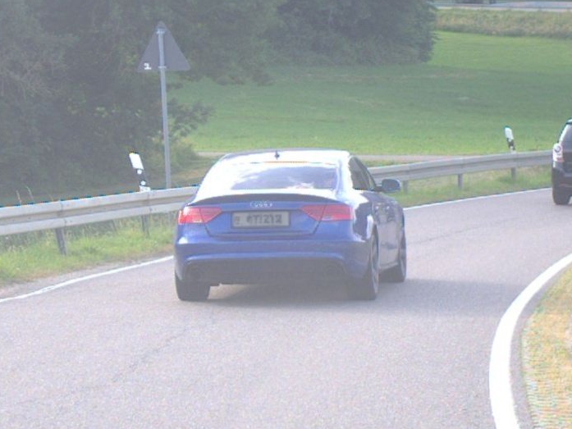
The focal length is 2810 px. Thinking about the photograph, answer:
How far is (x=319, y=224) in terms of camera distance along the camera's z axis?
2408 cm

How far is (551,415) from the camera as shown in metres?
16.2

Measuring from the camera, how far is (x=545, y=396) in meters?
17.3

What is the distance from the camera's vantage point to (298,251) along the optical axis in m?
23.9

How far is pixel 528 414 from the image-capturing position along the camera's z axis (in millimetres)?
16230

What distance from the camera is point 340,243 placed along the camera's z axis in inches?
952

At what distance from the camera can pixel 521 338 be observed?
71.2 ft
